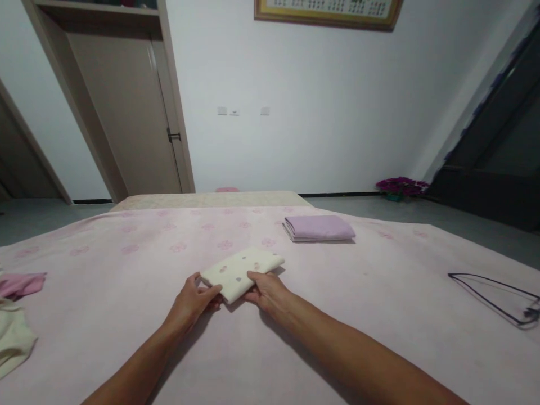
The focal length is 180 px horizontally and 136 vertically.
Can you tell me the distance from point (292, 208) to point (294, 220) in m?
0.260

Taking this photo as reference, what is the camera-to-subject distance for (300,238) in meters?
0.610

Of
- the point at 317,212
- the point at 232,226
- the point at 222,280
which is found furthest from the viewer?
the point at 317,212

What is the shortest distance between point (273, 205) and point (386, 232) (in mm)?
486

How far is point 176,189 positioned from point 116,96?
125.3cm

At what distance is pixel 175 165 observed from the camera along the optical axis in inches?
75.16

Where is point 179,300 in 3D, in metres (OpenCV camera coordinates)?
(-0.170, 0.244, 0.316)

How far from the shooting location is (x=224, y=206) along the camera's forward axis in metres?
0.861

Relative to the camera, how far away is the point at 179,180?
6.627 feet

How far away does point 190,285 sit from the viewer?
0.357 metres

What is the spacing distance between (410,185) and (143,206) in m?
2.855

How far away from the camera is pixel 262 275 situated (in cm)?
37.3

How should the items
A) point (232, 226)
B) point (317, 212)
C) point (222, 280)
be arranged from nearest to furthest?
point (222, 280)
point (232, 226)
point (317, 212)

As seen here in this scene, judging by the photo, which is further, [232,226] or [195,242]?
[232,226]

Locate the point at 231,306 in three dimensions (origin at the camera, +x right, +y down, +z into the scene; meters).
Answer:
(-0.083, 0.294, 0.372)

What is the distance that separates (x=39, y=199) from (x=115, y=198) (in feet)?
2.342

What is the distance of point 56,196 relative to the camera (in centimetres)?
167.9

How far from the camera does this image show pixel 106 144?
162.6 cm

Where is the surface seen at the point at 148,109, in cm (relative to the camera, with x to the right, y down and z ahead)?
(-114.6, -116.8, 150.8)

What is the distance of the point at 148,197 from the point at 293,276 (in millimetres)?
954

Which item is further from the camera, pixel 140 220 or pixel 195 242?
pixel 140 220

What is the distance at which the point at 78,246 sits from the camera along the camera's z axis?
51.1 cm
